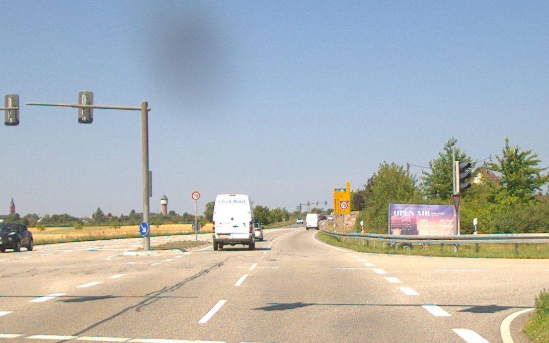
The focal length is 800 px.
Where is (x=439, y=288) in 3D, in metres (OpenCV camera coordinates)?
(3.32, 2.24, 15.88)

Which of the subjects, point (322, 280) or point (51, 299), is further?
point (322, 280)

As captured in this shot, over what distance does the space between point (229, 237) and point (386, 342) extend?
1156 inches

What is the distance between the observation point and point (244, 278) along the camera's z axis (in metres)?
19.5

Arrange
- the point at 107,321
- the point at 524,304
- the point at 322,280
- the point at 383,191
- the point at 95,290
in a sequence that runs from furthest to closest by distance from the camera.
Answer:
the point at 383,191, the point at 322,280, the point at 95,290, the point at 524,304, the point at 107,321

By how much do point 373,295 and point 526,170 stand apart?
1351 inches

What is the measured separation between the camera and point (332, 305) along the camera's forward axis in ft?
43.6

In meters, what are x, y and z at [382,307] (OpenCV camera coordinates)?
(1.75, 2.10, 12.84)

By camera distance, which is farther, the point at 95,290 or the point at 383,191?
the point at 383,191

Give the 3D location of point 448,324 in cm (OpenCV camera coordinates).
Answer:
(234, 197, 1062)

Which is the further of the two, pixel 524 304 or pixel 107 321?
pixel 524 304

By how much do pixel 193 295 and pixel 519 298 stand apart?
6025 millimetres

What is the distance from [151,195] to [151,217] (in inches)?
39.0

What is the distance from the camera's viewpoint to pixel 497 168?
47.2 meters

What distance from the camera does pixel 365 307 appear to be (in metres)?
12.8

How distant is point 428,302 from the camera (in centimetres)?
1344

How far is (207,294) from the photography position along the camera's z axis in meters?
15.4

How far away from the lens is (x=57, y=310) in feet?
43.3

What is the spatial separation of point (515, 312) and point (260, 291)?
5.69 metres

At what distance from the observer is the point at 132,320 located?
1174 cm

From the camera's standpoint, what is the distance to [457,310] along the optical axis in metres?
12.1

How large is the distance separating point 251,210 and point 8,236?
572 inches

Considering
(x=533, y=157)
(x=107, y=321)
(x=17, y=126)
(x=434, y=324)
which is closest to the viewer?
(x=434, y=324)
